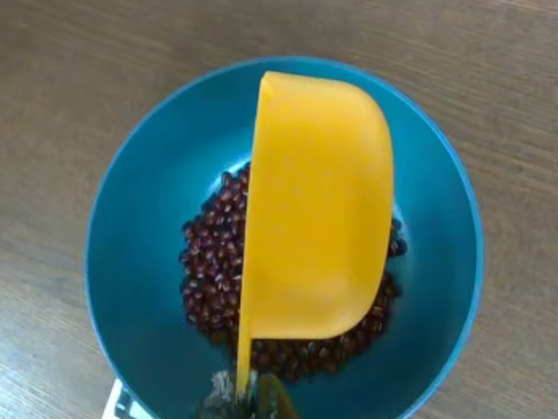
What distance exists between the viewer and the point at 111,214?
24.3 cm

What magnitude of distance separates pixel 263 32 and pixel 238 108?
0.12 m

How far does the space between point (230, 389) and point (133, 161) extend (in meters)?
0.18

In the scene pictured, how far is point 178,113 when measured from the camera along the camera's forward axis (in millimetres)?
245

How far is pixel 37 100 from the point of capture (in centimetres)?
38.1

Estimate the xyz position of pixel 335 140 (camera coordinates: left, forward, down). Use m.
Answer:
(-0.011, 0.101, -0.013)

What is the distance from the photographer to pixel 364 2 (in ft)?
1.13

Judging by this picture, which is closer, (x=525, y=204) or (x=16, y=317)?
(x=525, y=204)

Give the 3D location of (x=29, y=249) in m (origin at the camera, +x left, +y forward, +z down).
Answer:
(0.175, 0.356, 0.028)

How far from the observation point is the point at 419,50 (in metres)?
0.33

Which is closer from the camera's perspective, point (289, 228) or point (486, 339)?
point (289, 228)

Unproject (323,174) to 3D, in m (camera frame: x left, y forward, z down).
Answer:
(-0.008, 0.099, -0.007)

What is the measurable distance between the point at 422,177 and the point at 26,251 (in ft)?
0.90

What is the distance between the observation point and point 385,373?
0.24m

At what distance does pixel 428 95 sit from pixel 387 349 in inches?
6.22

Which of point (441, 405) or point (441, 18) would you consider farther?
point (441, 18)

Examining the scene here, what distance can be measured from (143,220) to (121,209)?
0.02 m

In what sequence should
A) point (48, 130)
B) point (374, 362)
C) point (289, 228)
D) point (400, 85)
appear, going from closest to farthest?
point (289, 228), point (374, 362), point (400, 85), point (48, 130)

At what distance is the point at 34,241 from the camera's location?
35.6cm

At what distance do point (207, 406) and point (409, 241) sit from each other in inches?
7.80

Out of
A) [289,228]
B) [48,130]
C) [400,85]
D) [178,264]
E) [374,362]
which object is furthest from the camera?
[48,130]

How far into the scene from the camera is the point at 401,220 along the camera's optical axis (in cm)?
26.2

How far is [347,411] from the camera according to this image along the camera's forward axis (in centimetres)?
22.4
